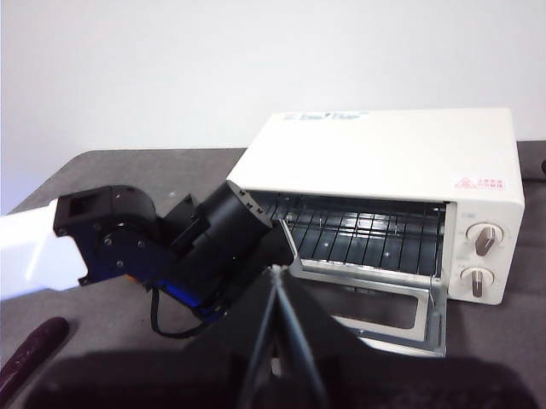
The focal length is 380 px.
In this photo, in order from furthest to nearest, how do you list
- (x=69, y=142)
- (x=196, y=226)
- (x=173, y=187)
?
(x=69, y=142) → (x=173, y=187) → (x=196, y=226)

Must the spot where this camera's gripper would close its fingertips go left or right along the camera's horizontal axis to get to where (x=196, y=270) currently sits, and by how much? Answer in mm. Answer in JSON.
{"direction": "left", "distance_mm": 67}

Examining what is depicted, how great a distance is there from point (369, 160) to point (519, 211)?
17.7 cm

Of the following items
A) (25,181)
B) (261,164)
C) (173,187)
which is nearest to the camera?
(261,164)

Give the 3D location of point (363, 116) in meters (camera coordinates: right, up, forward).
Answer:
(0.129, 0.135, 0.595)

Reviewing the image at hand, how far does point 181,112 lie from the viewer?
99.1 centimetres

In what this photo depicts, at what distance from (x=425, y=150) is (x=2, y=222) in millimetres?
451

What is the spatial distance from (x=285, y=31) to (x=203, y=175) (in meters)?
0.374

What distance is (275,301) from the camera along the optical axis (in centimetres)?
11.0

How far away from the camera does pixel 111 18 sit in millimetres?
867

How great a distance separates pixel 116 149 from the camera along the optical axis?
1.130 metres

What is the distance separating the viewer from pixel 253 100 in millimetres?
911

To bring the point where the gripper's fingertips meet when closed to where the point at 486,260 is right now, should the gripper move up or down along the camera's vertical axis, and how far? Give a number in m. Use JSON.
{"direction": "down", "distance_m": 0.042}

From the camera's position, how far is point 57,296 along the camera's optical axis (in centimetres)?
70.4

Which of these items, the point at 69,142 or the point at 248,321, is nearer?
the point at 248,321

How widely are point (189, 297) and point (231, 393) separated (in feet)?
0.898

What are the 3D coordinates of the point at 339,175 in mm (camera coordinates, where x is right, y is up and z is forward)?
(75, 35, 488)

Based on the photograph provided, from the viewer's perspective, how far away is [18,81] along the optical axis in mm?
1057

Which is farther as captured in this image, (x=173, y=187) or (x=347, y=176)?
(x=173, y=187)

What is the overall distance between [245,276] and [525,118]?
72.5cm

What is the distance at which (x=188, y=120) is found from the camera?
1.002 m

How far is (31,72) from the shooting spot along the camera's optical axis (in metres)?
1.027

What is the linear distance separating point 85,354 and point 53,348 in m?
0.058

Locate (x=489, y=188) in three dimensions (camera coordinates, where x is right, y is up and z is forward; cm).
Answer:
(22.5, 1.6, 41.5)

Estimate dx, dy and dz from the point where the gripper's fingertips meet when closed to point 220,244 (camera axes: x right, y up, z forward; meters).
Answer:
(-0.047, -0.007, 0.174)

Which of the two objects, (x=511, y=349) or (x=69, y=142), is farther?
(x=69, y=142)

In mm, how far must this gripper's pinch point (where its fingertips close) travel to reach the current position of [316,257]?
495
